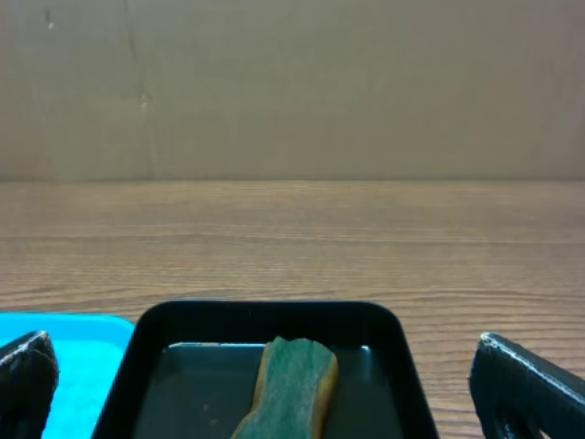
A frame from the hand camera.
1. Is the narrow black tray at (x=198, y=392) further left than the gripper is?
yes
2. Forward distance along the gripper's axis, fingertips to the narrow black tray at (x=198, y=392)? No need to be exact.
About 14 cm.
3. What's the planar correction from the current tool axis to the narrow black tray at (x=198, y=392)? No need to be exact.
Left by 4 cm / down by 18 cm.
